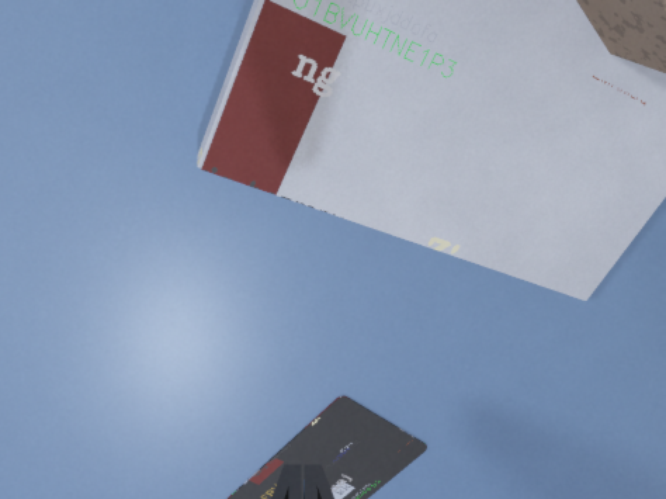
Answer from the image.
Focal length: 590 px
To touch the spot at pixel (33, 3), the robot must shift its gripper 6.4 centimetres to the left, 9.9 centimetres up and 5.9 centimetres forward.
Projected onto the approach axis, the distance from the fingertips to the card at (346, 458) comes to 8.9 centimetres.
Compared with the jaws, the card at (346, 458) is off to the right.
